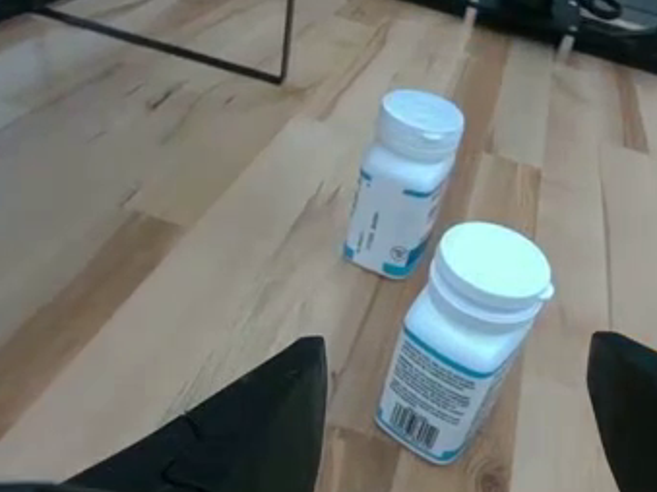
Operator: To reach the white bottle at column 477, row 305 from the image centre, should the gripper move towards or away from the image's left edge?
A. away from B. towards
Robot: A. away from
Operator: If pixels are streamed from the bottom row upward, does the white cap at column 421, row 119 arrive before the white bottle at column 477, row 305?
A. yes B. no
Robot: B. no
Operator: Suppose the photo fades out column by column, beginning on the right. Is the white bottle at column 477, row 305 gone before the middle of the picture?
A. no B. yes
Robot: B. yes
